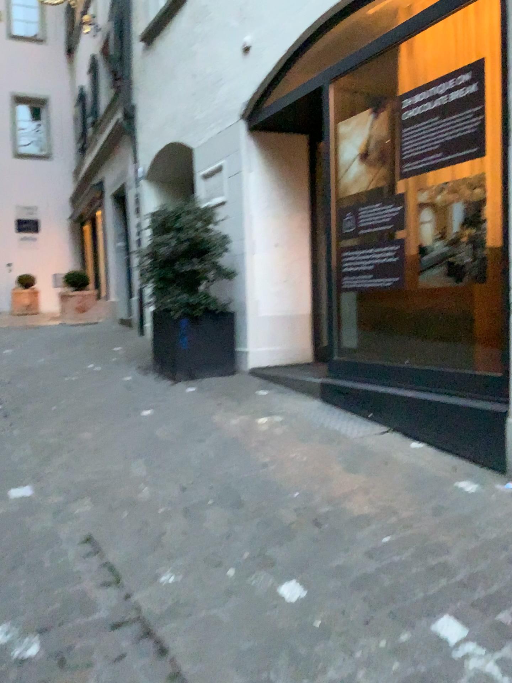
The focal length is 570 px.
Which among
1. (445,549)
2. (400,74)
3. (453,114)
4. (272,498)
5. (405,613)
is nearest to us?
(405,613)

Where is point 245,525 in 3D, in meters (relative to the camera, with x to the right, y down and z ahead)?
(-0.04, 0.82, 2.43)

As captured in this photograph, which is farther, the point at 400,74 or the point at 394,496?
the point at 400,74

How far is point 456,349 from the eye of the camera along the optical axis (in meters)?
3.45

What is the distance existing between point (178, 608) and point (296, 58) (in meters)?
4.05

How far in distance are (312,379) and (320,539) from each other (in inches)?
95.1

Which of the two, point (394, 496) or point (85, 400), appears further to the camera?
point (85, 400)

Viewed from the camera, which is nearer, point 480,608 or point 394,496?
point 480,608

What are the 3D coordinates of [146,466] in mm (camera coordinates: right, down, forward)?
(-586, 719, 3062)

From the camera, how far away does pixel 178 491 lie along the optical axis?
9.09 ft

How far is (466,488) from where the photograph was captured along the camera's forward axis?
2762mm

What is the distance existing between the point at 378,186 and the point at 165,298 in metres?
2.12

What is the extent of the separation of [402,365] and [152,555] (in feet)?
6.89

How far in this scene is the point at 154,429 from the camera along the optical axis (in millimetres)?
3648

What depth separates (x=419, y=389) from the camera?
3.57 meters

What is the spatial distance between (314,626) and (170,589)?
0.53 meters

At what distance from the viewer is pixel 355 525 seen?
242cm

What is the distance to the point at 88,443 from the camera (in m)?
3.41

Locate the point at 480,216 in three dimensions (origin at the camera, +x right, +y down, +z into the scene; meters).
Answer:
(1.25, -0.65, 3.13)

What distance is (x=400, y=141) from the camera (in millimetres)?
3453

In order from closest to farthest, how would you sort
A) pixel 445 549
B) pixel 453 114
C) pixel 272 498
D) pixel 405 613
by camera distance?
1. pixel 405 613
2. pixel 445 549
3. pixel 272 498
4. pixel 453 114

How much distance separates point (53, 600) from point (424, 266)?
274 centimetres

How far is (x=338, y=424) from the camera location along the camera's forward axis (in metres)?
3.70
